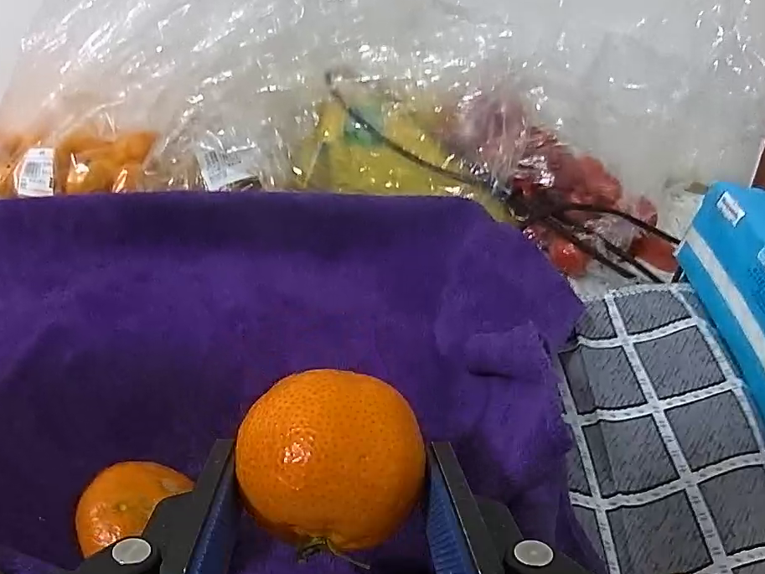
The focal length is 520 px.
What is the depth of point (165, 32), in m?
0.307
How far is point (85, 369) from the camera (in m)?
0.212
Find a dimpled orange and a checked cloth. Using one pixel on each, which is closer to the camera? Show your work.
Dimpled orange: pixel (329, 457), depth ≈ 9.7 cm
Checked cloth: pixel (741, 550), depth ≈ 12.7 cm
Compare the depths: 9.7 < 12.7
Closer: dimpled orange
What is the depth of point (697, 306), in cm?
21.7
